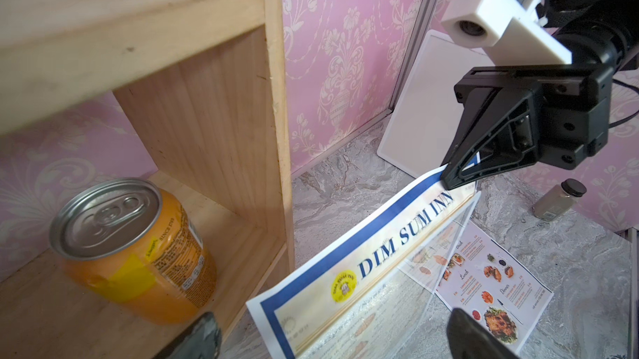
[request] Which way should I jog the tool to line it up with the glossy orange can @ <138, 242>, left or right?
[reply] I'd say left.
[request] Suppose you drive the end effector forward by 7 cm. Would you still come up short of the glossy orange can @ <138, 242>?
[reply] nope
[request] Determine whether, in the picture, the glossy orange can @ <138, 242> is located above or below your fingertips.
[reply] The glossy orange can @ <138, 242> appears above the fingertips in the picture.
